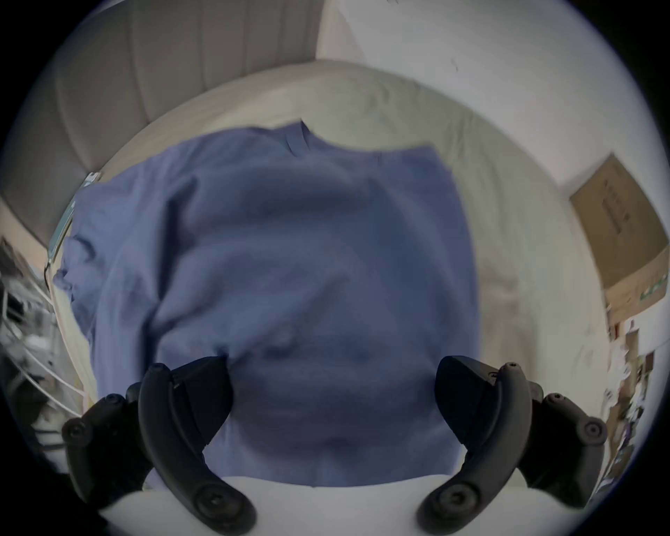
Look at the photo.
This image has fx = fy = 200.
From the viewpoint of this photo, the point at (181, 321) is 12 cm away.
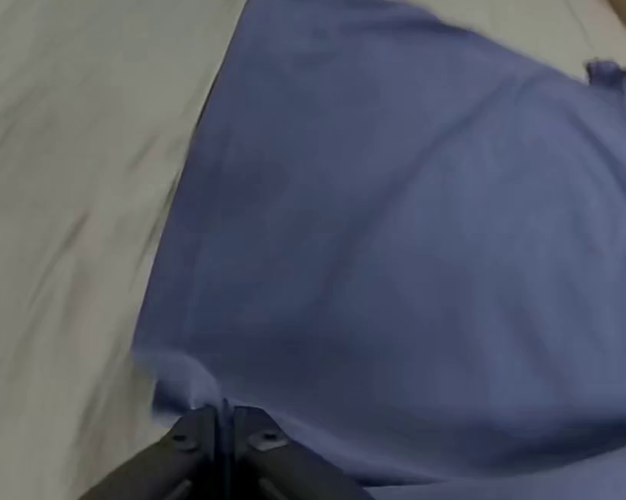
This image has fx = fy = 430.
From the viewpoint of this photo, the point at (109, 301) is 19 cm away.
